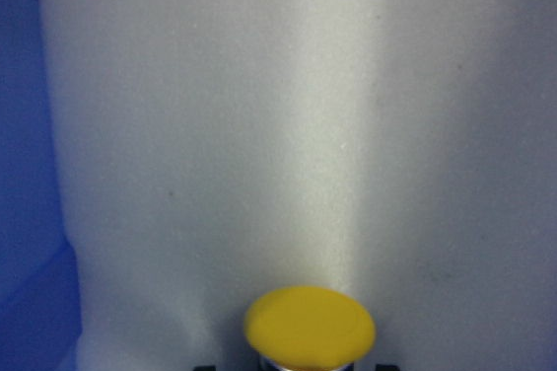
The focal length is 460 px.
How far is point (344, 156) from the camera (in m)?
0.15
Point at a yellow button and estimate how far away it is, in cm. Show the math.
Pixel: (309, 329)
Edge pixels: (244, 329), (374, 329)
Apparent size = 374 − 244 = 130 px
Real size ≈ 4.2 cm
Depth = focal length × real size ÷ apparent size = 460 × 4.2 ÷ 130 = 14.9 cm
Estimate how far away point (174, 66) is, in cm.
13.8
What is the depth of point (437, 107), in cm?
14.2
